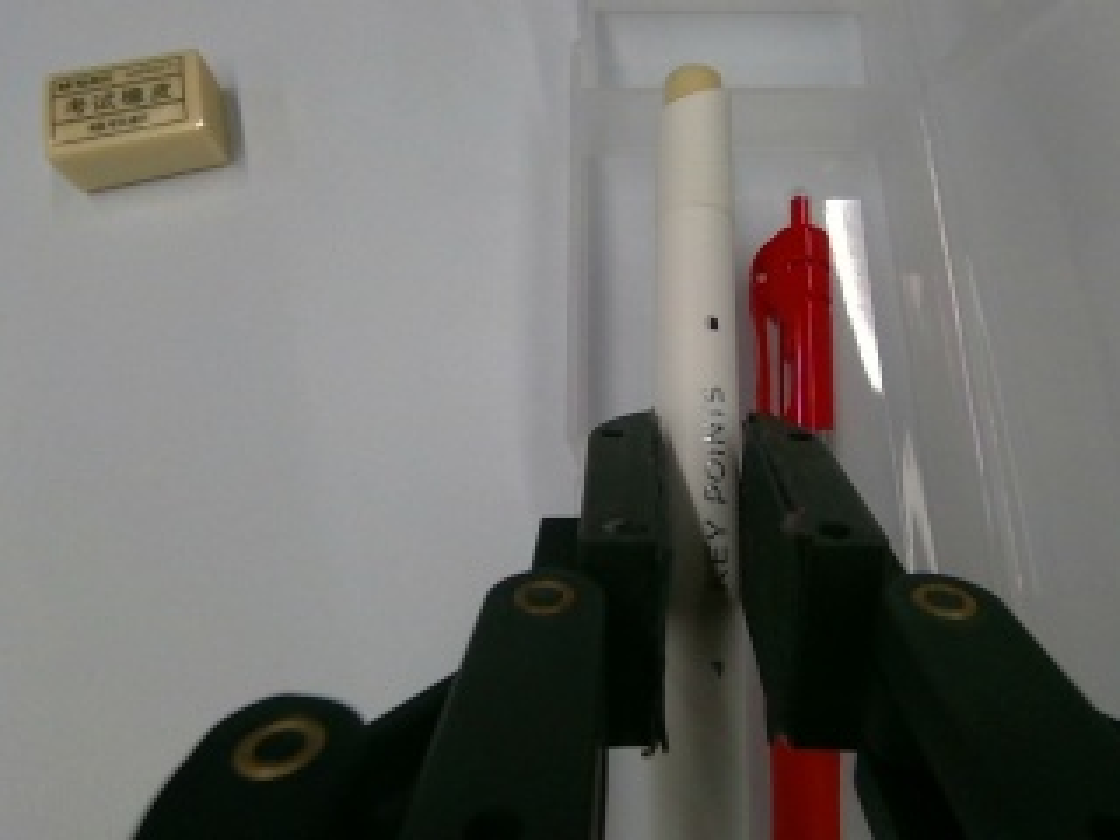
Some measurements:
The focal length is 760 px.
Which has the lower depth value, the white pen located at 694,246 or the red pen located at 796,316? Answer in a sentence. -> Between the white pen located at 694,246 and the red pen located at 796,316, the lens is nearest to the white pen.
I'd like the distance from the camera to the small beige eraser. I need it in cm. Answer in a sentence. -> From the lens, the small beige eraser is about 16cm away.
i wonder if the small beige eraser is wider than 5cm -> Nope
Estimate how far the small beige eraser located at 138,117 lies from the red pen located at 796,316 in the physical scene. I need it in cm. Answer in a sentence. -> A straight line from the red pen located at 796,316 to the small beige eraser would be 14cm long.
